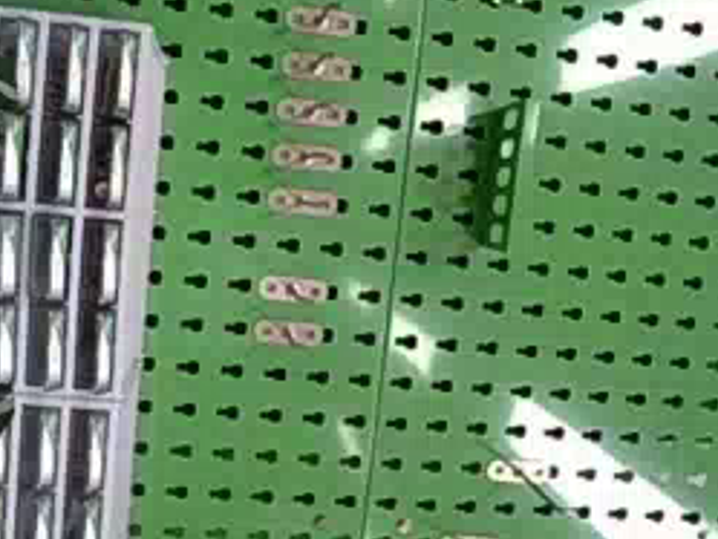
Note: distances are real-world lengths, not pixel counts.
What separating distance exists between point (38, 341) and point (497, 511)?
646 millimetres

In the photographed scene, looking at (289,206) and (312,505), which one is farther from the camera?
(312,505)

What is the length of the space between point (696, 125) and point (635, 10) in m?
0.173

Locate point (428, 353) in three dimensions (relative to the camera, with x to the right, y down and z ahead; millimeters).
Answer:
(87, 109, 838)

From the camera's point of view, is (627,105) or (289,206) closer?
(289,206)

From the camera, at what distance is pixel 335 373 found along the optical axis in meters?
0.816

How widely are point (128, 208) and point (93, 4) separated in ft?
1.003

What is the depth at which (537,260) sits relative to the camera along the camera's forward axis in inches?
33.43

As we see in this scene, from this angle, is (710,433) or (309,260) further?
(710,433)

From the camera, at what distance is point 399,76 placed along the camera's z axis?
0.804m

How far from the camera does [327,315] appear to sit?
80.3cm

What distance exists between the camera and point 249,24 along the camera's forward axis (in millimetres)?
745

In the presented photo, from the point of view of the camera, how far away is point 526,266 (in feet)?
2.784

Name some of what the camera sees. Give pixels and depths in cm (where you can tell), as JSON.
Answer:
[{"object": "little drawer cabinet", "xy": [145, 185]}, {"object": "green pegboard", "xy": [223, 393], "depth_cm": 79.1}]

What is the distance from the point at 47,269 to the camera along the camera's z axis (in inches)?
22.08

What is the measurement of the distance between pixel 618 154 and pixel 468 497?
19.69 inches

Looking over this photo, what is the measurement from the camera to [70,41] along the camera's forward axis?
55.4cm

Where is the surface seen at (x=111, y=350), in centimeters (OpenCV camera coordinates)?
(-24.2, 7.9, 58.5)
